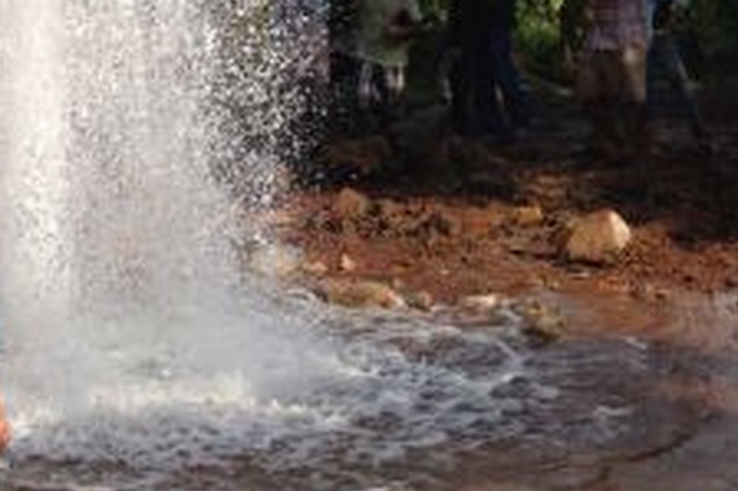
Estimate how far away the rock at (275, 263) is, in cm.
986.7
